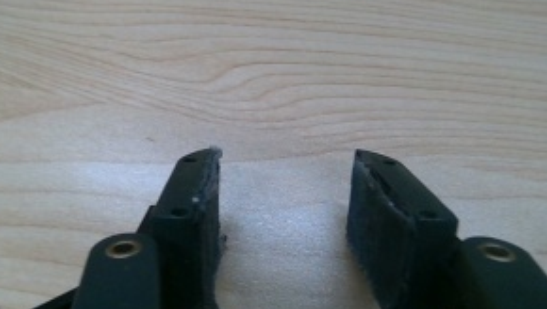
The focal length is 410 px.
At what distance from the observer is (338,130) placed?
0.421 ft

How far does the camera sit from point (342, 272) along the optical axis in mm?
105

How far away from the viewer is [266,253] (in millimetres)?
107

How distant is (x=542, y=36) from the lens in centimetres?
15.1

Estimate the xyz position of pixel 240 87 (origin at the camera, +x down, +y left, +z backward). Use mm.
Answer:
(-22, 11, -137)

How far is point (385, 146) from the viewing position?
0.126m

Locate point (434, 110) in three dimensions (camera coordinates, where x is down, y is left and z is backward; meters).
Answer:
(-0.014, -0.051, -0.133)

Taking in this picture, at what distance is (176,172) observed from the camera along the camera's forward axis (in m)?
0.081

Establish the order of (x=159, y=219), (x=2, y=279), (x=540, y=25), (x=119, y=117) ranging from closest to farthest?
(x=159, y=219) → (x=2, y=279) → (x=119, y=117) → (x=540, y=25)

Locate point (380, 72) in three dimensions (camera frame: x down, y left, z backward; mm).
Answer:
(-28, -36, -141)

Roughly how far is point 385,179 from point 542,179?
0.216ft

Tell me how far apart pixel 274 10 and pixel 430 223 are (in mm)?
114

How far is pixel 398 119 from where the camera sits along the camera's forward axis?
131 millimetres

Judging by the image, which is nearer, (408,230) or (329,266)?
(408,230)

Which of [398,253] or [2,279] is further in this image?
[2,279]

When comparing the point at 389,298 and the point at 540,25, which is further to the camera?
the point at 540,25

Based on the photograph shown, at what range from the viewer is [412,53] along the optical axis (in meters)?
0.146

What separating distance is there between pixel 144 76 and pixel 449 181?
0.103m

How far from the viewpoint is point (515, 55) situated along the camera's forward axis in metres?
0.146

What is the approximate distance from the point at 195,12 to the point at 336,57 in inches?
2.26

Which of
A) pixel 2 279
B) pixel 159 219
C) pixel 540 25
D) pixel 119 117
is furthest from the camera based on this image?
pixel 540 25

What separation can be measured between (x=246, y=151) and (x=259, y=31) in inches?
2.07

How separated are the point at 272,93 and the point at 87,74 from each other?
0.065m
